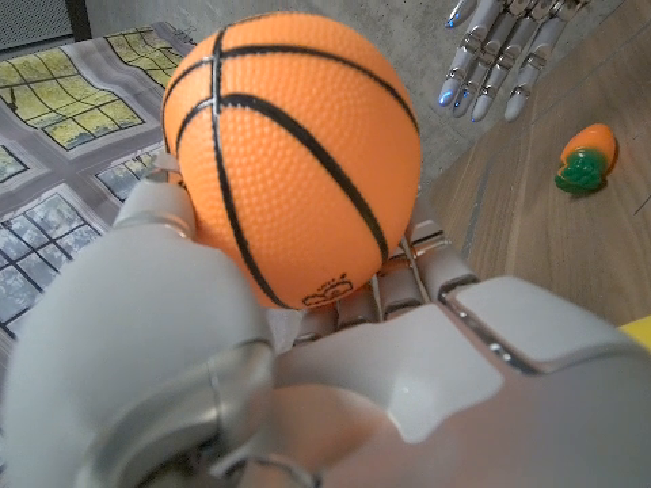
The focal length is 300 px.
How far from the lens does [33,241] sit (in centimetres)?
42.3

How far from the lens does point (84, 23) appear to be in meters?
1.257

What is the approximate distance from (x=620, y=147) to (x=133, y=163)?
710mm

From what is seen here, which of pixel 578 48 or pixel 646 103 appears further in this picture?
pixel 578 48

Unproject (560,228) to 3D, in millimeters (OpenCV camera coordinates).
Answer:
(232, -14, 313)

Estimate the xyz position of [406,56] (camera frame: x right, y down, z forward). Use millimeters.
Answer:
(205, -442, 800)

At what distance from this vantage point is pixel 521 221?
381 millimetres

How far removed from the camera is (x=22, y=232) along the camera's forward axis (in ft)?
1.390

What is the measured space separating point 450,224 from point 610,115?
0.249 m

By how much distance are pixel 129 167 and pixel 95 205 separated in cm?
9.9

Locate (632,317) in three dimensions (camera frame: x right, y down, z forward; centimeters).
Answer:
(19.1, 4.3, 19.9)

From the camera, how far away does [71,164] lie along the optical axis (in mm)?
509

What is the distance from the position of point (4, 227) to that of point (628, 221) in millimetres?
730

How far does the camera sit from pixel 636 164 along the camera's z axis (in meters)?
0.286

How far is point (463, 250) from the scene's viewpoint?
1.532 ft

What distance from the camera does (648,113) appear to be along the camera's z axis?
1.048 feet

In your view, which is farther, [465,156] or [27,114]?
[465,156]

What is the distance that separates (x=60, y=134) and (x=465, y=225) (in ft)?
2.422

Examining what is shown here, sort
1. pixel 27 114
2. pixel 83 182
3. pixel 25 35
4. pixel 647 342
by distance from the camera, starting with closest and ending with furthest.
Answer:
pixel 647 342 < pixel 83 182 < pixel 27 114 < pixel 25 35

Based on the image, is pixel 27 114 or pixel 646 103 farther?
pixel 27 114

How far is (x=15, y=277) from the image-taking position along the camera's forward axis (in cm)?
39.3

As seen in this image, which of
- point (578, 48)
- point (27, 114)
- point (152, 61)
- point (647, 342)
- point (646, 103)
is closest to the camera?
point (647, 342)

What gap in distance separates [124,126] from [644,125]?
782mm
